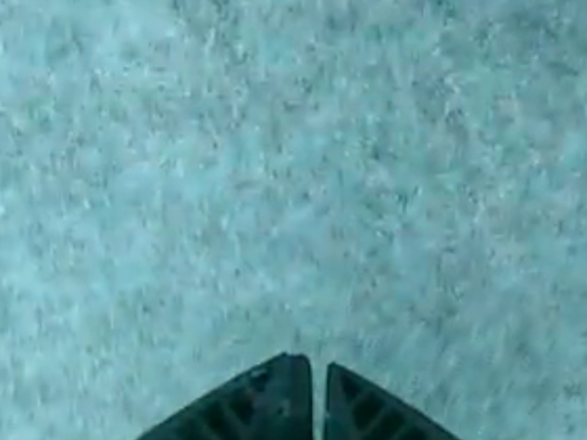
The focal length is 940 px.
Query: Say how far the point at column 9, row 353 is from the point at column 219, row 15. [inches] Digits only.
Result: 4.0
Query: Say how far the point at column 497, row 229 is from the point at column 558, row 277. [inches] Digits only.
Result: 0.8
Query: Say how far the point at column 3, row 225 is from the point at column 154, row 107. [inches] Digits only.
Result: 1.9
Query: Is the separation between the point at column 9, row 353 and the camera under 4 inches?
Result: no
